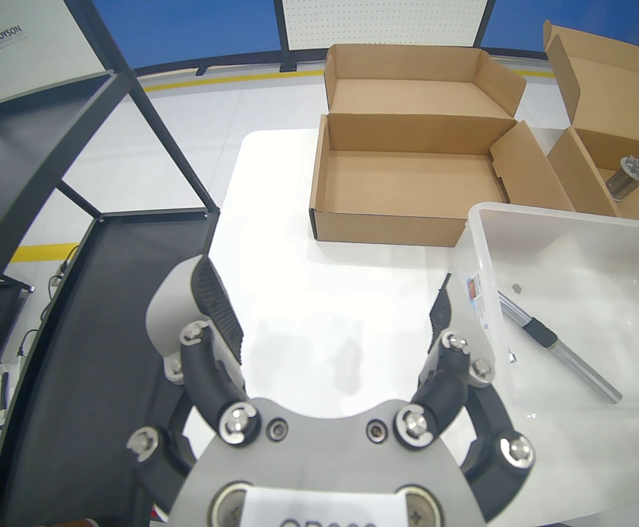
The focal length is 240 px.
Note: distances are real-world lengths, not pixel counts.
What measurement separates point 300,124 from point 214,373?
175.4 centimetres

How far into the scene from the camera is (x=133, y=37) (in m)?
1.53

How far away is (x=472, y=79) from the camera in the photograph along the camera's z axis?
47.4cm

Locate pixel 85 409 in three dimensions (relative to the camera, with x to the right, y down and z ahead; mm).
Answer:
(-448, 276, 419)

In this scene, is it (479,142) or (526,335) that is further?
(479,142)

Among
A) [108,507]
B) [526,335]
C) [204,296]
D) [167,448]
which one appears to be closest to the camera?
[167,448]

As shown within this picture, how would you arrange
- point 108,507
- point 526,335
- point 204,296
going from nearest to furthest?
point 204,296
point 526,335
point 108,507

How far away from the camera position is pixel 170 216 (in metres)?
0.61

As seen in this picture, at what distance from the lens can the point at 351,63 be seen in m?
0.47

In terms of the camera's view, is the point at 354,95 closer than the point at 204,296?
No

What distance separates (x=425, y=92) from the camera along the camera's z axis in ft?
1.46

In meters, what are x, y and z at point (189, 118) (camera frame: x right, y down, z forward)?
(-0.944, -1.065, 1.671)

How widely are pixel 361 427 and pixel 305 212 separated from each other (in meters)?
0.34

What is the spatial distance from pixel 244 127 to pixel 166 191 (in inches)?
26.03

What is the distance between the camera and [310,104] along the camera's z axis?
5.383ft

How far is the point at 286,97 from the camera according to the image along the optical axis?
1.70 m

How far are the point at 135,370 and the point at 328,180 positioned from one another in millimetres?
520

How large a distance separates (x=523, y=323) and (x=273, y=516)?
336 mm

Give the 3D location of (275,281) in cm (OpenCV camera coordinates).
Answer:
(-6.0, 2.2, 32.3)

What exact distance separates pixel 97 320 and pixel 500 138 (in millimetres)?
877

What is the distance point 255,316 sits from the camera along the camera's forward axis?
30.2 cm

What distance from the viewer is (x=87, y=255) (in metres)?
0.58

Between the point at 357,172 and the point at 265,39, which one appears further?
the point at 265,39
